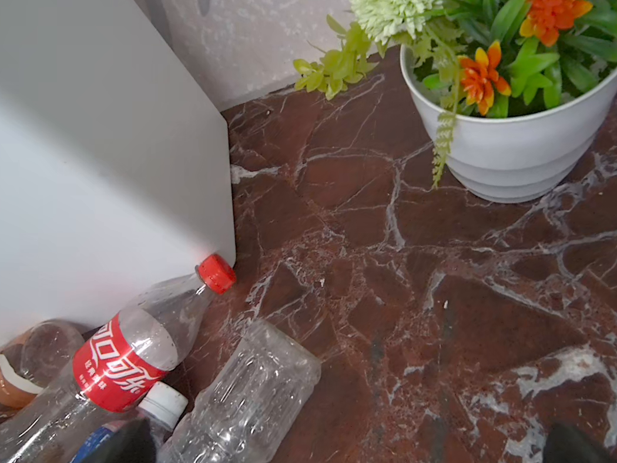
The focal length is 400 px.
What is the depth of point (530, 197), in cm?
29.7
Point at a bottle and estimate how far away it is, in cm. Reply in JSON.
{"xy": [144, 343], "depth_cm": 29.9}
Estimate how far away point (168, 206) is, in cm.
29.3
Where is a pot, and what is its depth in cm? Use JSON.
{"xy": [512, 156], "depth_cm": 23.2}
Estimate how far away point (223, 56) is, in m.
0.473
